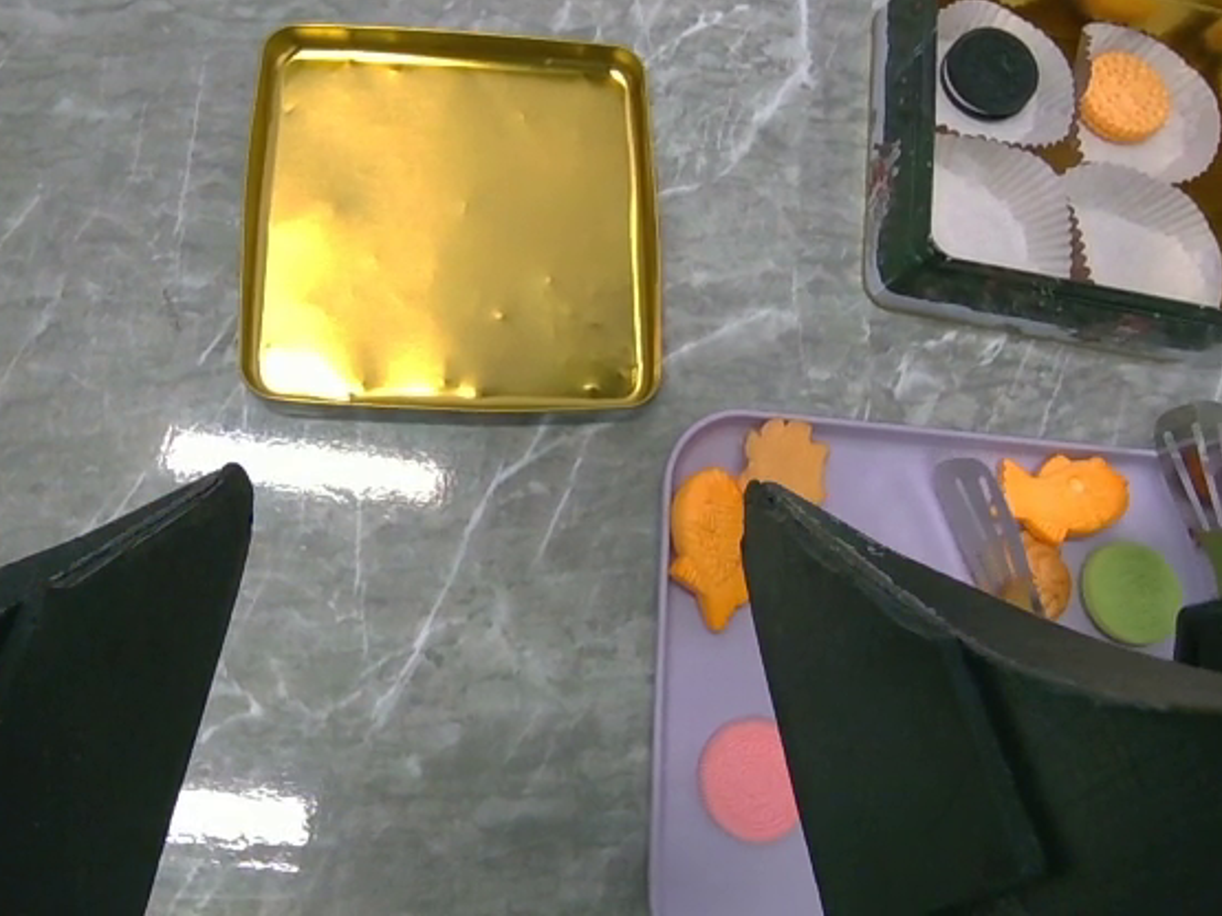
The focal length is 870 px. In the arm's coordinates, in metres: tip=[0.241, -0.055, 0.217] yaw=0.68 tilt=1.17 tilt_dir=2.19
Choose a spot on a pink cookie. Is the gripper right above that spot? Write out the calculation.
Pink cookie: at (747, 778)
Going straight down, the gripper lands at: (438, 577)
Offset right in the image: about 0.122 m
Offset up in the image: about -0.075 m
Image right, in the arm's axes = (cos(yaw), sin(yaw)) = (cos(0.68), sin(0.68)) = (0.778, 0.629)
Image up, in the arm's axes = (-sin(yaw), cos(yaw)) = (-0.629, 0.778)
Move = offset right * image right + offset up * image up = 0.122 * (0.778, 0.629) + (-0.075) * (-0.629, 0.778) = (0.142, 0.018) m
New position = tip + move = (0.241, -0.055) + (0.142, 0.018) = (0.383, -0.037) m
Distance to move = sqrt(0.142^2 + 0.018^2) = 0.143 m
Lined up (within 0.02 m)? 0.143 >= 0.02, so no
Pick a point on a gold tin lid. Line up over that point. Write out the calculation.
Gold tin lid: at (450, 219)
Going straight down, the gripper lands at: (438, 577)
Offset right in the image: about -0.002 m
Offset up in the image: about 0.155 m
Image right, in the arm's axes = (cos(yaw), sin(yaw)) = (cos(0.68), sin(0.68)) = (0.778, 0.629)
Image up, in the arm's axes = (-sin(yaw), cos(yaw)) = (-0.629, 0.778)
Move = offset right * image right + offset up * image up = -0.002 * (0.778, 0.629) + 0.155 * (-0.629, 0.778) = (-0.099, 0.119) m
New position = tip + move = (0.241, -0.055) + (-0.099, 0.119) = (0.142, 0.064) m
Distance to move = sqrt((-0.099)^2 + 0.119^2) = 0.155 m
Already lined up (within 0.02 m)? 0.155 >= 0.02, so no
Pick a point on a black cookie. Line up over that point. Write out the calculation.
Black cookie: at (989, 73)
Going straight down, the gripper lands at: (438, 577)
Offset right in the image: about 0.258 m
Offset up in the image: about 0.247 m
Image right, in the arm's axes = (cos(yaw), sin(yaw)) = (cos(0.68), sin(0.68)) = (0.778, 0.629)
Image up, in the arm's axes = (-sin(yaw), cos(yaw)) = (-0.629, 0.778)
Move = offset right * image right + offset up * image up = 0.258 * (0.778, 0.629) + 0.247 * (-0.629, 0.778) = (0.045, 0.354) m
New position = tip + move = (0.241, -0.055) + (0.045, 0.354) = (0.286, 0.299) m
Distance to move = sqrt(0.045^2 + 0.354^2) = 0.357 m
Already lined up (within 0.02 m)? 0.357 >= 0.02, so no
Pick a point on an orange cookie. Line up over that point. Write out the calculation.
Orange cookie: at (1126, 95)
Going straight down, the gripper lands at: (438, 577)
Offset right in the image: about 0.331 m
Offset up in the image: about 0.242 m
Image right, in the arm's axes = (cos(yaw), sin(yaw)) = (cos(0.68), sin(0.68)) = (0.778, 0.629)
Image up, in the arm's axes = (-sin(yaw), cos(yaw)) = (-0.629, 0.778)
Move = offset right * image right + offset up * image up = 0.331 * (0.778, 0.629) + 0.242 * (-0.629, 0.778) = (0.105, 0.396) m
New position = tip + move = (0.241, -0.055) + (0.105, 0.396) = (0.346, 0.341) m
Distance to move = sqrt(0.105^2 + 0.396^2) = 0.410 m
Already lined up (within 0.02 m)? 0.410 >= 0.02, so no
